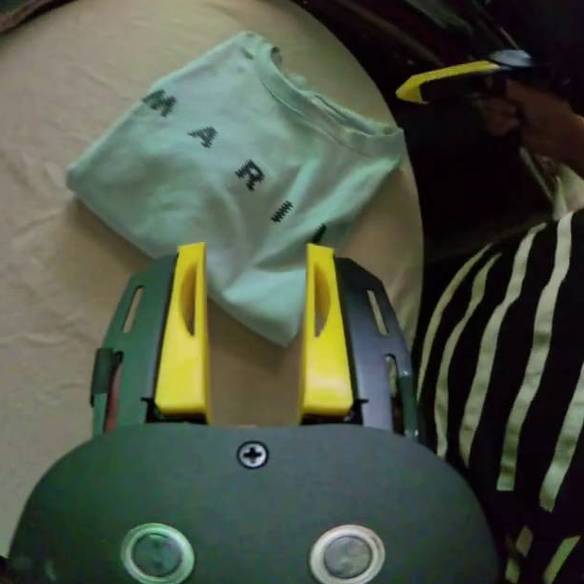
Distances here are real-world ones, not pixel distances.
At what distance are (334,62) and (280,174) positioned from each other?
206mm

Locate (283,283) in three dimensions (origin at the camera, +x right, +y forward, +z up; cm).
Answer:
(-0.7, 19.6, 0.6)

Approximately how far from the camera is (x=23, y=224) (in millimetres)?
125

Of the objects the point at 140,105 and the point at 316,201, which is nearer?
the point at 140,105

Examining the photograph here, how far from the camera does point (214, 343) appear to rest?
0.589ft

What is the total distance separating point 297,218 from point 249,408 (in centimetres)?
14.9

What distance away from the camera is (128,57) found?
158 millimetres

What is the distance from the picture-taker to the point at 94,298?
0.480 feet

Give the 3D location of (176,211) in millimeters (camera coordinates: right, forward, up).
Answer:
(-79, 164, 54)

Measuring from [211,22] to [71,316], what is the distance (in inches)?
13.46

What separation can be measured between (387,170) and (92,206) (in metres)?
0.268

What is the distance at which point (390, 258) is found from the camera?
25.0 centimetres

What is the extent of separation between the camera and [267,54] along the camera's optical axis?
193 mm

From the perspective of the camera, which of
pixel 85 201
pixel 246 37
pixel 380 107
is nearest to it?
pixel 85 201

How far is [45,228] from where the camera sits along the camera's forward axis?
133 mm

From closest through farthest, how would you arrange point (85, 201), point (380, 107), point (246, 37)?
point (85, 201), point (246, 37), point (380, 107)

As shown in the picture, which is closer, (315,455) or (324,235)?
(315,455)

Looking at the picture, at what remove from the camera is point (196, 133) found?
0.162m

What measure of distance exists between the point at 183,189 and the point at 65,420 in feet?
0.604

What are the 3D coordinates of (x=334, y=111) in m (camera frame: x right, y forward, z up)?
(0.049, 0.232, 0.182)

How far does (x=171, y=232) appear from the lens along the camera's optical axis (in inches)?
6.53

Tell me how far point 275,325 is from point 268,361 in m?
0.028

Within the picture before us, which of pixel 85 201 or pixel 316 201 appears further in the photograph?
pixel 316 201
